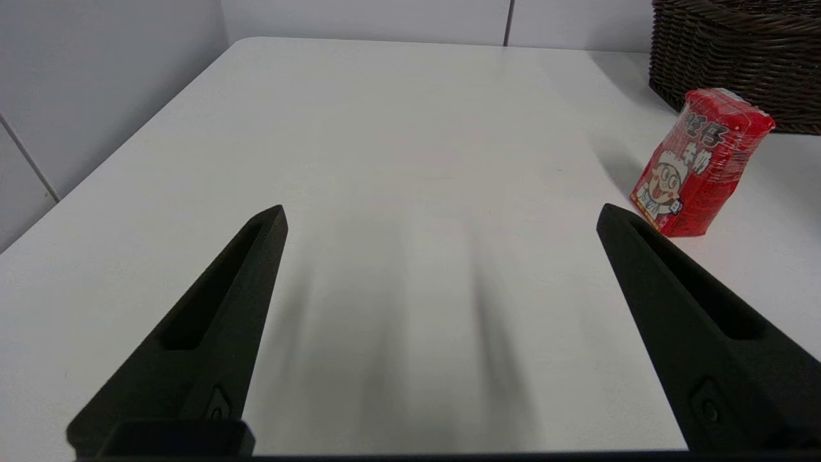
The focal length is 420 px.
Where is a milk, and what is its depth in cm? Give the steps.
Location: (700, 164)
Endpoints: (662, 140), (736, 187)
Apparent size = √((736 - 662)² + (187 - 140)²) = 88 px
True size ≈ 5.3 cm
Distance = focal length · true size / apparent size = 420 · 5.3 / 88 = 25.3 cm
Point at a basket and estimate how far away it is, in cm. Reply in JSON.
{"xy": [737, 51], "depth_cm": 35.6}
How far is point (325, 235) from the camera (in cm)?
27.5
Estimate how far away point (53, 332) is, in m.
0.213
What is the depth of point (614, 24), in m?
0.570
